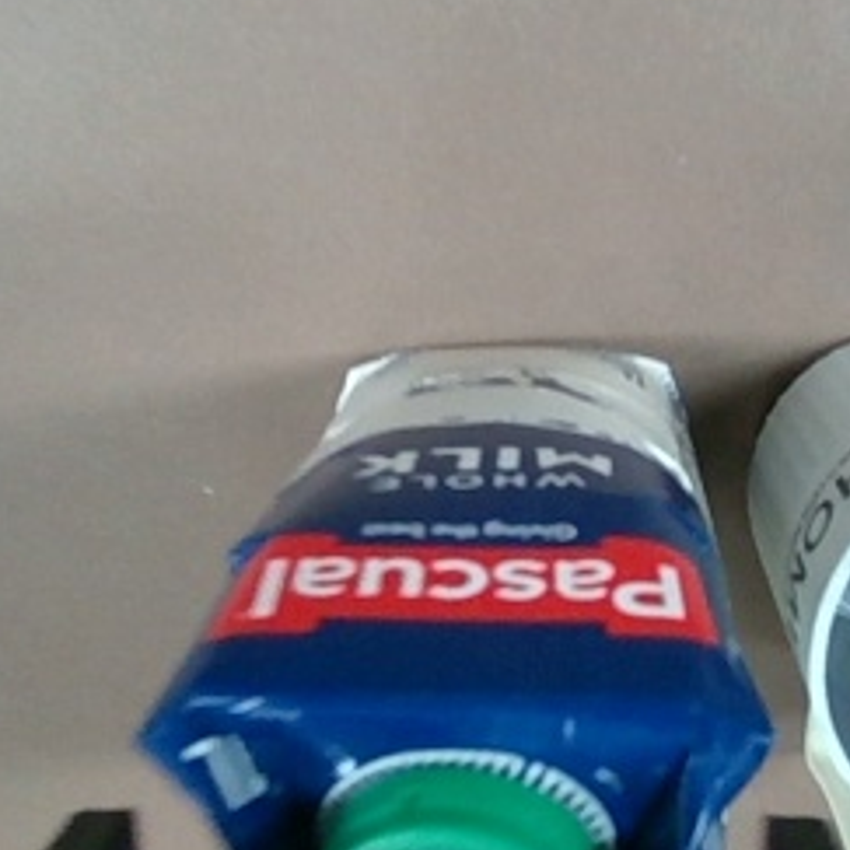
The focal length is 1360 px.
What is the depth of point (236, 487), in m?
0.323
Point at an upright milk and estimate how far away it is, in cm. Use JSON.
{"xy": [470, 743], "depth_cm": 13.5}
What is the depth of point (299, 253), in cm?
30.9
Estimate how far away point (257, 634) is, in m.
0.146
